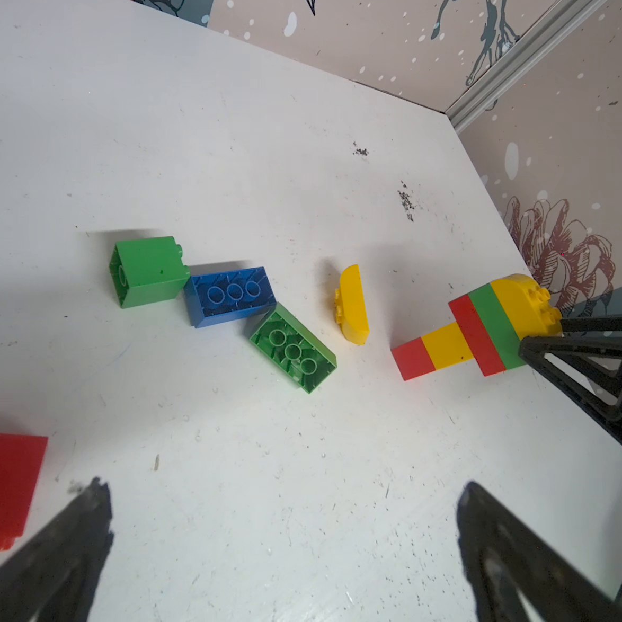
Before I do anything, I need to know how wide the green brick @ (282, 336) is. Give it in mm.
Around 37 millimeters, I'd say.
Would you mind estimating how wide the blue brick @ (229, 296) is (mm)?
That'd be about 35 millimeters.
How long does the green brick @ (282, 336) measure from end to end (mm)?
Around 64 millimeters, longest side.
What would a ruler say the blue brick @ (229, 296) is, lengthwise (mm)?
Around 68 millimeters long.
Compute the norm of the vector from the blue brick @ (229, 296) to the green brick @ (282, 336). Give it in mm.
Just about 50 millimeters.
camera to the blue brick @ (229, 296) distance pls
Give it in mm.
Estimated at 263 millimeters.
